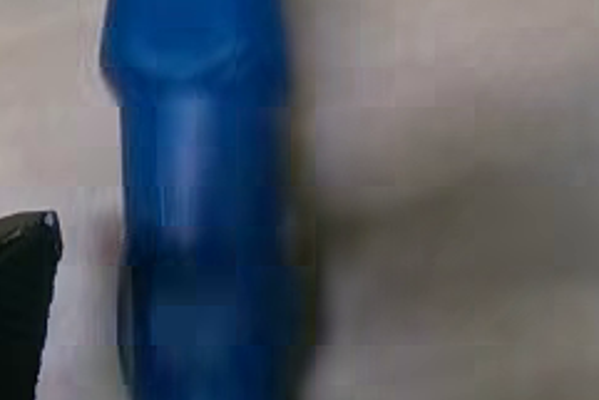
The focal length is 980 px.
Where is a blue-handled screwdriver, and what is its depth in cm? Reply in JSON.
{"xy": [197, 33], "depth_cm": 10.7}
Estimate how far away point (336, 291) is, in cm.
11.8
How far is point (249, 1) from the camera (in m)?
0.109
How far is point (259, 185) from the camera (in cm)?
10.8
